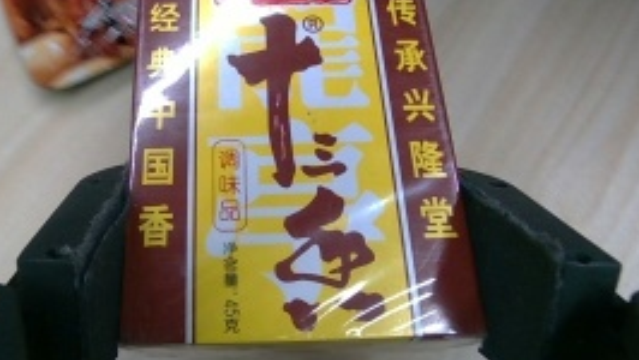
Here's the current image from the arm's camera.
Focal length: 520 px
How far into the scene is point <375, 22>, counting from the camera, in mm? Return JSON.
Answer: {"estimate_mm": 95}
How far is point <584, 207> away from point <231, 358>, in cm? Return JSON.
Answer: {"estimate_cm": 10.6}
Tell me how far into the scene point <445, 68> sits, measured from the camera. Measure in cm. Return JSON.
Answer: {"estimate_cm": 17.6}
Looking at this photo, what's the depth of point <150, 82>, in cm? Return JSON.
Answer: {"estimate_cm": 8.7}
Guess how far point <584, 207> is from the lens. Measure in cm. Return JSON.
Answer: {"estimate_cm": 15.6}
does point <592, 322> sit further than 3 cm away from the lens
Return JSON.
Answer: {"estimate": true}
